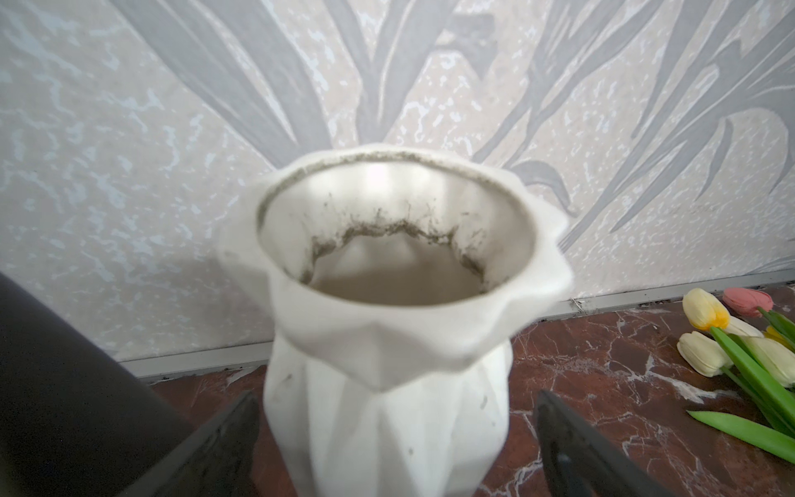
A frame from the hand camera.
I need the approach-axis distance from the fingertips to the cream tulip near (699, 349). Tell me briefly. Close to 15.7 cm.
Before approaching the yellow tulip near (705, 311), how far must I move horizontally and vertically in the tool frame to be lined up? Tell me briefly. It's 35.4 cm right and 11.4 cm down.
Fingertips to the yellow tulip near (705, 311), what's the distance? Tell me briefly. The gap is 41.5 cm.
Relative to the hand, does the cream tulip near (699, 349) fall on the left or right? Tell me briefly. The answer is right.
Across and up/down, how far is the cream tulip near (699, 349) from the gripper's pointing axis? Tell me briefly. You'd move 33.1 cm right and 13.8 cm down.
